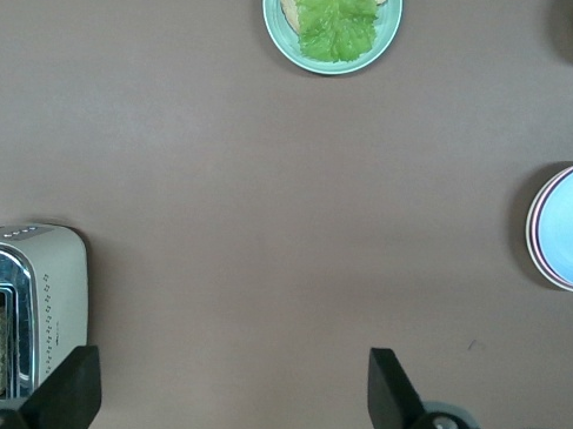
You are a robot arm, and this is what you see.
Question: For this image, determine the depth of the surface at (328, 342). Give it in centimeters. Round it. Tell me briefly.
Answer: The camera sees the surface at (328, 342) at a depth of 72 cm.

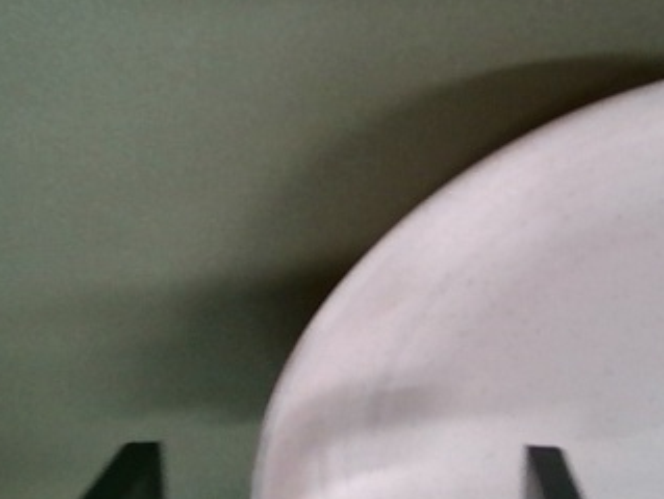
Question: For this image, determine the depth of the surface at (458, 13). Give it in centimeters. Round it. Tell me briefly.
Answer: The camera sees the surface at (458, 13) at a depth of 14 cm.

